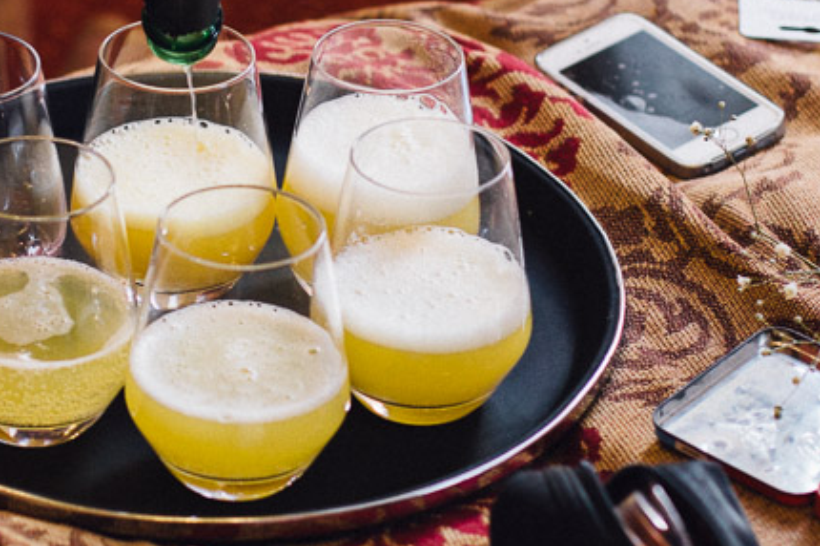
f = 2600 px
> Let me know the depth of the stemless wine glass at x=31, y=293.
1098 mm
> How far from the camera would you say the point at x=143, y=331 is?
1061 mm
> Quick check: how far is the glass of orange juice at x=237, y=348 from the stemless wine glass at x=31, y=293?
105 mm
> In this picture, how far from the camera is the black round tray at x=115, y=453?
1090 mm
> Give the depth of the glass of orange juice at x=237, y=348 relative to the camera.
1044 mm
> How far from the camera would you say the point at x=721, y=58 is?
1382 mm
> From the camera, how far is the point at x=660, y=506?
977 mm
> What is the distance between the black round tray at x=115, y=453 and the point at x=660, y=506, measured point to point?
239 mm
